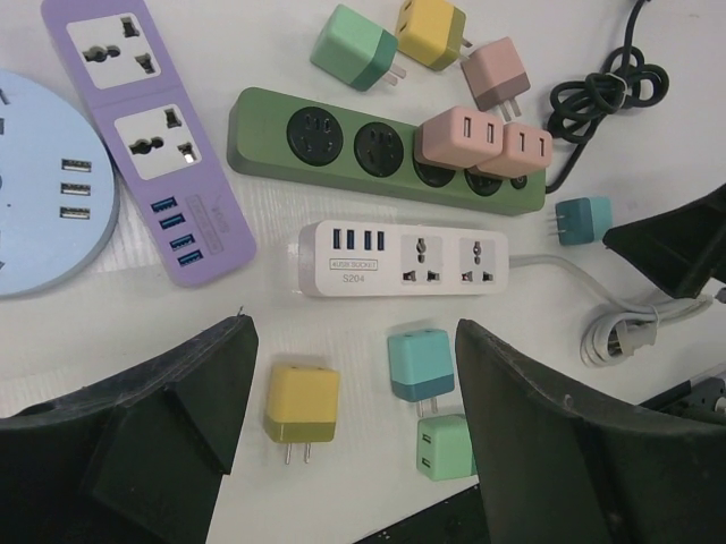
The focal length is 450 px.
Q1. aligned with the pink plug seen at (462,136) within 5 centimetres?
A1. No

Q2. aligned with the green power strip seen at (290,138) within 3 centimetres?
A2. No

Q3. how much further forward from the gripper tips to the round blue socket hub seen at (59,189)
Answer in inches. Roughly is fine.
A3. 3 inches along the approach axis.

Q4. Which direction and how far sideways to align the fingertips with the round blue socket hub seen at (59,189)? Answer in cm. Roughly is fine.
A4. Roughly 15 centimetres to the left.

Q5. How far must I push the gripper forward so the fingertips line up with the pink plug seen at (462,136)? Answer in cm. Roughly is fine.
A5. 15 centimetres forward.

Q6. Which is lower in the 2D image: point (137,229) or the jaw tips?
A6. The jaw tips are lower in the 2D image.

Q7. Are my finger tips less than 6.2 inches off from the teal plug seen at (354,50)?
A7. No

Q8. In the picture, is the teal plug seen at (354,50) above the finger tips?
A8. Yes.

